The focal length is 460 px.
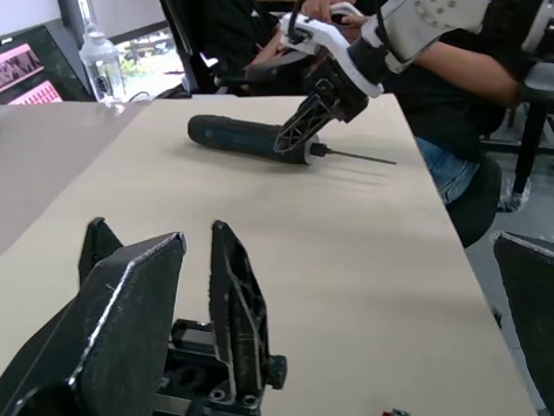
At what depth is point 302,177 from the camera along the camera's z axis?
0.486 metres

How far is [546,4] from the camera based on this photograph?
1.114ft

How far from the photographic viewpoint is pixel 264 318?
188mm

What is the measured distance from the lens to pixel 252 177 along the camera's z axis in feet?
1.614

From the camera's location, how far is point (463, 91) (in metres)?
0.955

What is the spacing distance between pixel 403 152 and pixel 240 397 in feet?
1.310

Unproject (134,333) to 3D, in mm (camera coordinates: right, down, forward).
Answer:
(-23, 20, 74)

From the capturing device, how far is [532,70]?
35.06 inches

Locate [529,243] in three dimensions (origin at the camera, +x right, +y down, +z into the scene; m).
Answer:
(0.048, 0.007, 0.085)

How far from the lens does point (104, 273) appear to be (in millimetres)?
75

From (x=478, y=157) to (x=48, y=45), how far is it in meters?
0.927

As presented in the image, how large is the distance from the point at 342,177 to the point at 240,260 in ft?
1.076

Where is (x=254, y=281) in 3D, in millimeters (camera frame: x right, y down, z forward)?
(-9, 29, 181)

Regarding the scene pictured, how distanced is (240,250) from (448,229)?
0.913 feet

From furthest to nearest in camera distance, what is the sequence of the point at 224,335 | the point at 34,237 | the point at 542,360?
1. the point at 34,237
2. the point at 224,335
3. the point at 542,360

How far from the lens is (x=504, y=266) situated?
0.094 metres

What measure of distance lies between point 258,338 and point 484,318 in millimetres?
192

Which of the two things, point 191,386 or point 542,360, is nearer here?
point 542,360

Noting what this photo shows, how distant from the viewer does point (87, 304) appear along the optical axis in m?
0.068

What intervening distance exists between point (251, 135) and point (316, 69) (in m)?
0.107

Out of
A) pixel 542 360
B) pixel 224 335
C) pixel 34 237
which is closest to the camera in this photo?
pixel 542 360

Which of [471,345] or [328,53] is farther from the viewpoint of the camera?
[328,53]

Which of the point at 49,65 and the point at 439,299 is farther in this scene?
the point at 49,65
